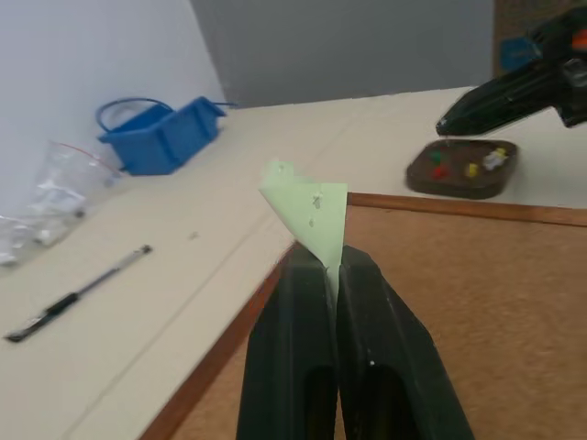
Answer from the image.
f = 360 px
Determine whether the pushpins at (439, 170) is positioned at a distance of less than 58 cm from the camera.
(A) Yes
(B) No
A

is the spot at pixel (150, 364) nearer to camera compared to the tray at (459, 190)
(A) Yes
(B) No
A

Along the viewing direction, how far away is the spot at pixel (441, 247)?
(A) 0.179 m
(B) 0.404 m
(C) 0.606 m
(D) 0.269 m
D

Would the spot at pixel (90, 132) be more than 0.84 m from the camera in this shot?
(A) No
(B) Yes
A

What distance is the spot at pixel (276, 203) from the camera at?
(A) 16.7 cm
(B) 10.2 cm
B

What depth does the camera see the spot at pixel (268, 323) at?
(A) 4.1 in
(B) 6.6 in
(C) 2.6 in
C

